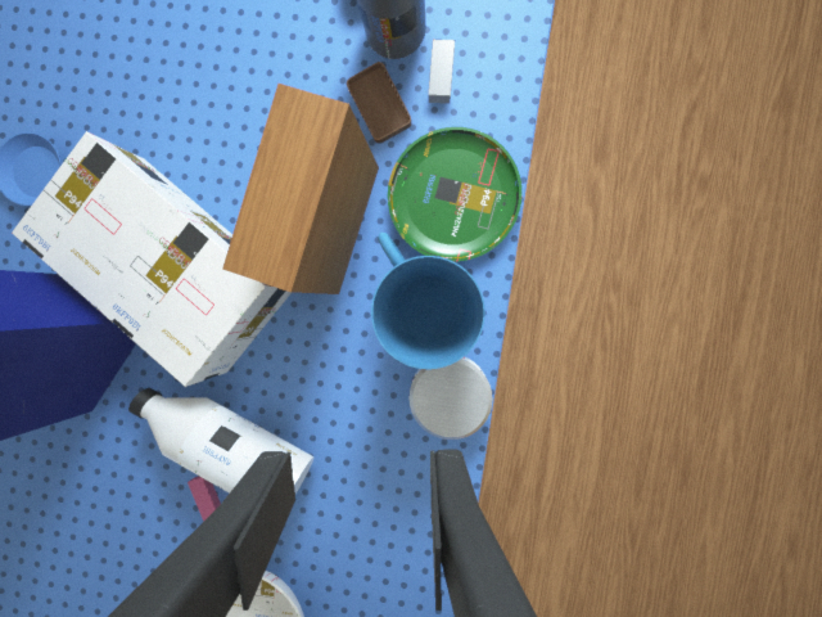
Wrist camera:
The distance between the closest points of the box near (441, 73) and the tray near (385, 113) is 0.025 m.
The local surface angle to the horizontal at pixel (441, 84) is 0 degrees.
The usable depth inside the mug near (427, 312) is 0.118 m.
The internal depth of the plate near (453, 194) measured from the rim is 0.011 m.
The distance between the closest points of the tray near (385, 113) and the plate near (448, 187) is 0.020 m.
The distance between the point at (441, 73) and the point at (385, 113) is 0.070 m.
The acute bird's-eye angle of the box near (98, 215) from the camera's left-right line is 40 degrees.
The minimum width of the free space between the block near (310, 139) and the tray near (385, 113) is 0.025 m.
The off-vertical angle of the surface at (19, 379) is 0 degrees.
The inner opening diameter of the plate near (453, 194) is 0.135 m.
